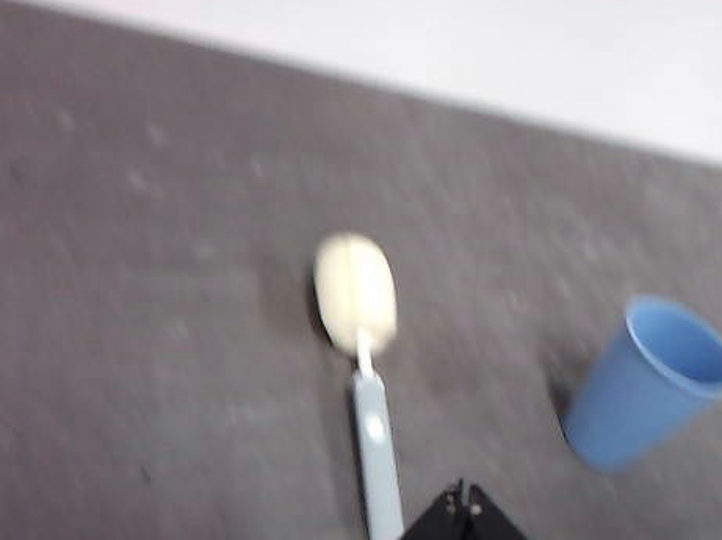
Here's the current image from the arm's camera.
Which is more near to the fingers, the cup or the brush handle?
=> That would be the brush handle.
